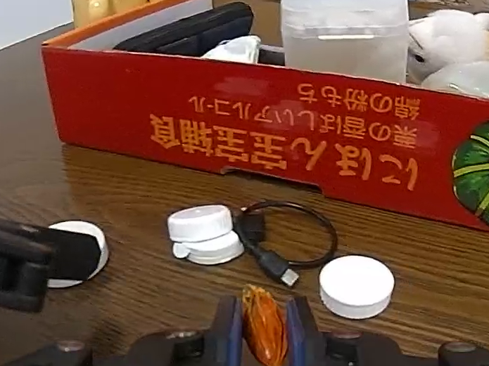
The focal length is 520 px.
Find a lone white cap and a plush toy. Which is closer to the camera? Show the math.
Lone white cap: pixel (356, 287), depth ~ 20.2 cm
Plush toy: pixel (456, 38), depth ~ 29.7 cm
Comparison: 20.2 < 29.7
Answer: lone white cap
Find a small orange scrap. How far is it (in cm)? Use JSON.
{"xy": [263, 329], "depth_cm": 12.8}
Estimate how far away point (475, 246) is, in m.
0.23
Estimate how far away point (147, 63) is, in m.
0.28
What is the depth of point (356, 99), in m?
0.24
